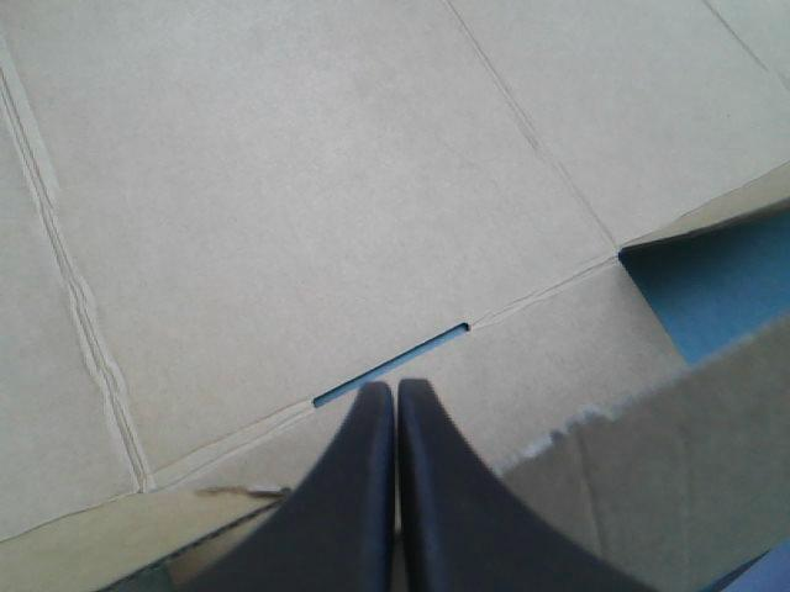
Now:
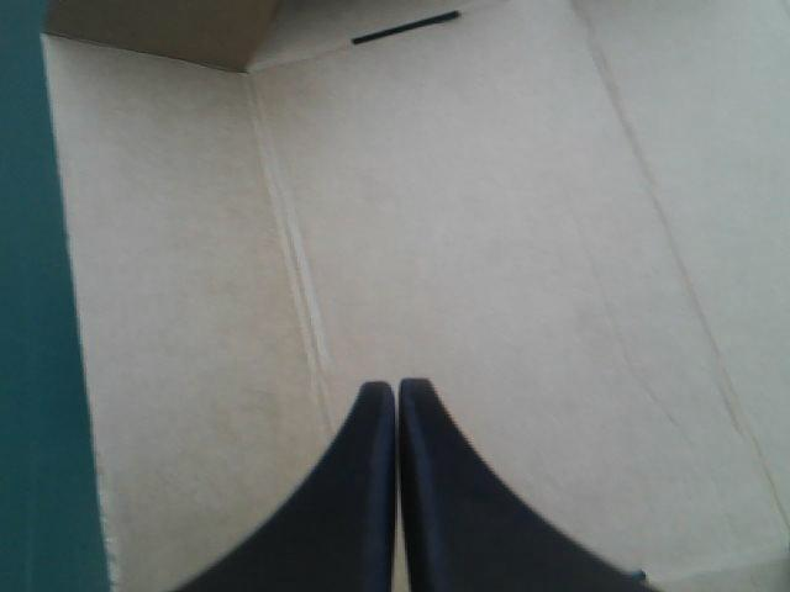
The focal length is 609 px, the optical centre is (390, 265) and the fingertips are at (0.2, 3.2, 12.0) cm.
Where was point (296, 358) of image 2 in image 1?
[13, 189]
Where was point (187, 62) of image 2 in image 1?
out of view
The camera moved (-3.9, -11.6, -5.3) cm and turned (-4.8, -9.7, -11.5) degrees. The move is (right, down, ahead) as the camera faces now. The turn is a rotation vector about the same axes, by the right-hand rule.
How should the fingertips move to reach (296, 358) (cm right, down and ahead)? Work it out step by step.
In image 1: (13, 189)
Lens distortion: small
Without the rotation = (13, 189) rotated by (4.8, 9.7, 11.5) degrees = (163, 86)
Disparity in y = 86 - 358 = -272 px
Pixels from centre = 86 - 265 = -179 px
Depth = (focal length * move down - pixels from centre * move ahead) / disparity = (609 * (-11.6) - (-179) * (-5.3)) / (-272) = (-7064.4 - 948.7) / (-272) = -8013.1 / (-272) = 29.5 cm
Right of the camera = (x - centre x) * depth / focal length = (296 - 390) * 29.5 / 609 = -4.6 cm
Down from the camera = (y - centre y) * depth / focal length = (358 - 265) * 29.5 / 609 = 4.5 cm
From the fingertips = (right, down, depth) - fingertips = (-4.6, 4.5, 29.5) - (0.2, 3.2, 12.0) = (-4.8, 1.3, 17.5) cm
Between the fingers? no
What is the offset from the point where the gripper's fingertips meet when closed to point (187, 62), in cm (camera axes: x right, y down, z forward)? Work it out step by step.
In image 1: out of view, so can't triangulate
Depth ≈ 31.2 cm
Right of the camera = (x - centre x) * depth / focal length = (187 - 390) * 31.2 / 609 = -10.4 cm
Down from the camera = (y - centre y) * depth / focal length = (62 - 265) * 31.2 / 609 = -10.4 cm
From the fingertips = (right, down, depth) - fingertips = (-10.4, -10.4, 31.2) - (0.2, 3.2, 12.0) = (-10.6, -13.6, 19.2) cm
Between the fingers? no
